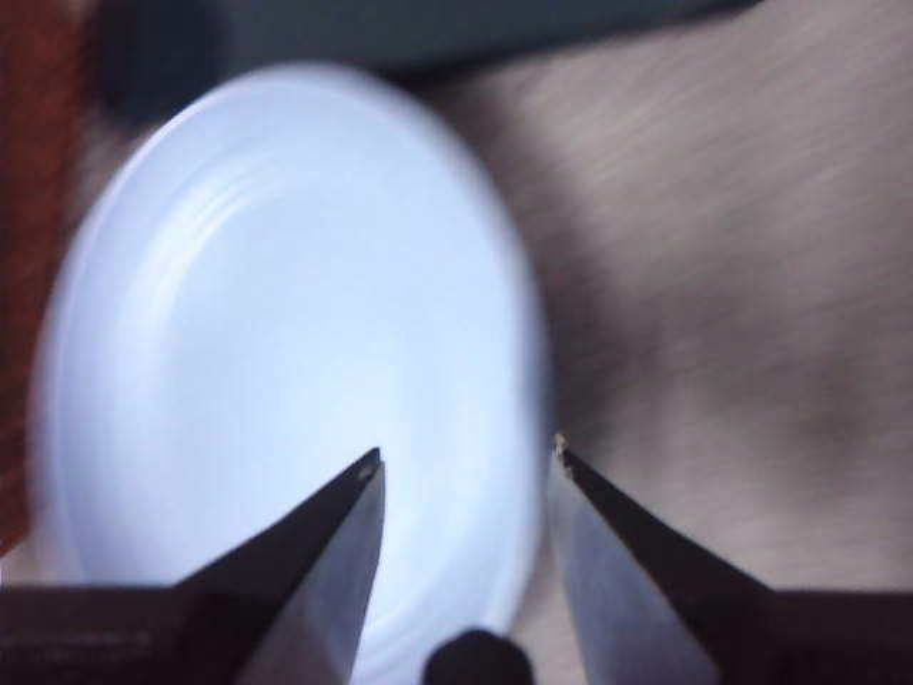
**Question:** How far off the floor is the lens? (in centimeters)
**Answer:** around 16.1 cm

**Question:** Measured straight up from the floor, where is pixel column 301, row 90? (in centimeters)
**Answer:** around 2.3 cm

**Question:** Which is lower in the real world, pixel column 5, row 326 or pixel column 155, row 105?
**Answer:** pixel column 155, row 105

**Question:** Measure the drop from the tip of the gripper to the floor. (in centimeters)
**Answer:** around 5.1 cm

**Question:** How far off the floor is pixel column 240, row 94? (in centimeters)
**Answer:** around 2.5 cm

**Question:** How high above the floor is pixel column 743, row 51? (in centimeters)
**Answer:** around 0.0 cm

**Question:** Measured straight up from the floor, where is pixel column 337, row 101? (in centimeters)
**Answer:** around 1.9 cm

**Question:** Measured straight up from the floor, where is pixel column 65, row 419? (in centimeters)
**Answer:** around 1.9 cm

